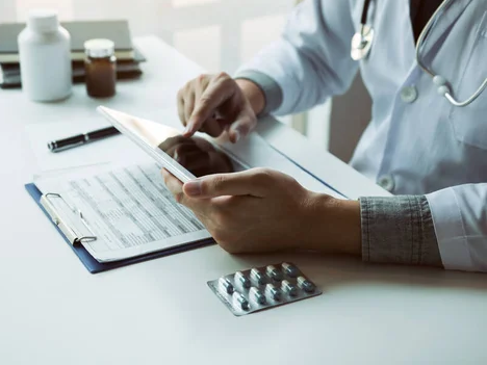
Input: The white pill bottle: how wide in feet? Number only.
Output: 0.2
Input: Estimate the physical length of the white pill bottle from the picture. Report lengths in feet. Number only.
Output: 0.4
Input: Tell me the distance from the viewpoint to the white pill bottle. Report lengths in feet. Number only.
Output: 4.7
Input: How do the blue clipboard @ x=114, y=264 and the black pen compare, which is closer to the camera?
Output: blue clipboard
